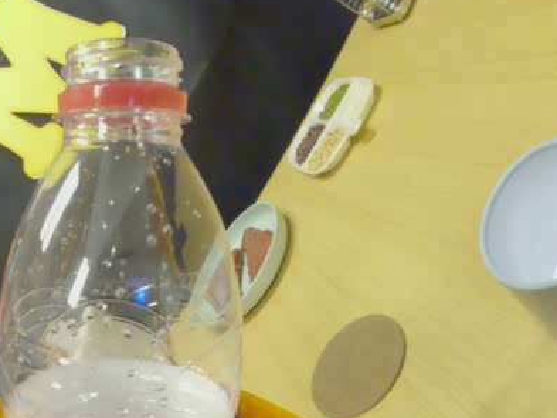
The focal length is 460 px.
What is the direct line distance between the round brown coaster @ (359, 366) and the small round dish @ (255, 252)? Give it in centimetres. 31.0 cm
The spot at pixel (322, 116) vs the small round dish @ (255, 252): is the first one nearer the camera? no
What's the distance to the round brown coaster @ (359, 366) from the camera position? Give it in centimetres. The camera is 36.6 cm from the round brown coaster @ (359, 366).
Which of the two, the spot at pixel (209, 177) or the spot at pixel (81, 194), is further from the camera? That would be the spot at pixel (209, 177).
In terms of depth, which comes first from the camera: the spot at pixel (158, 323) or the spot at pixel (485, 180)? The spot at pixel (158, 323) is the nearer one.
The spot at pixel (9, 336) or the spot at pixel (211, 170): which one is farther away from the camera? The spot at pixel (211, 170) is the more distant one.
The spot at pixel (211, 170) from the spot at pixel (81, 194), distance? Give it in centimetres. Looks like 74.9 cm.
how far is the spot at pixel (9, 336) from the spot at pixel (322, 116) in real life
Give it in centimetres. My estimate is 72.9 cm.
